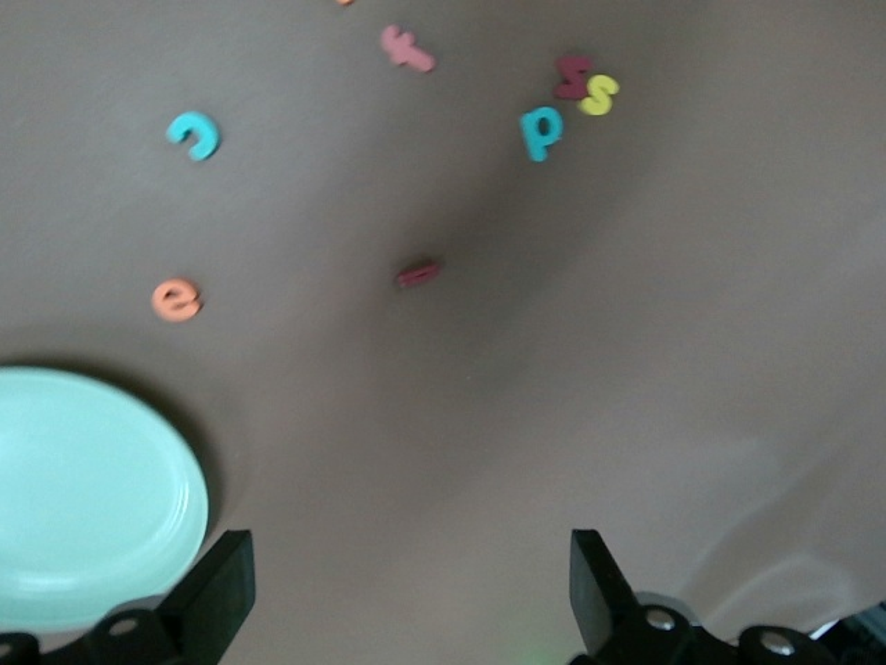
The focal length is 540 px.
[INFO] the green plate at (103, 488) camera depth (mm): 369
[INFO] sideways offset of the green plate at (103, 488) from fingertips (mm): 229 to the left
